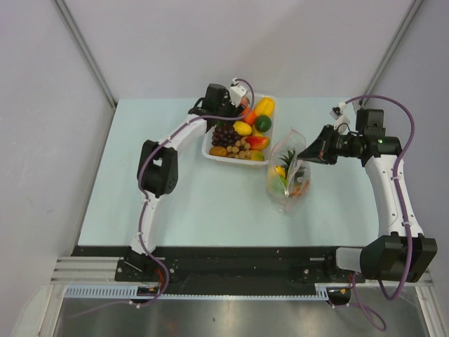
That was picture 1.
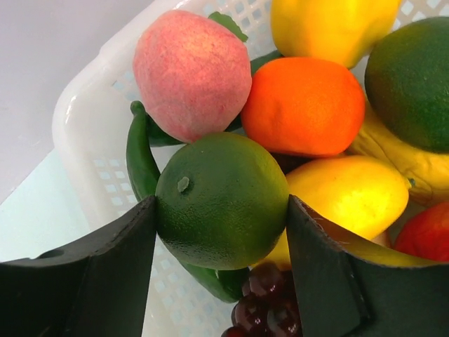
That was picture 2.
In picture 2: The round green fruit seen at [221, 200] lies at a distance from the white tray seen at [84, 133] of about 114 mm.
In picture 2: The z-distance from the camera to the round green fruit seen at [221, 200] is 119 mm.
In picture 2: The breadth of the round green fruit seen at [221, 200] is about 65 mm.
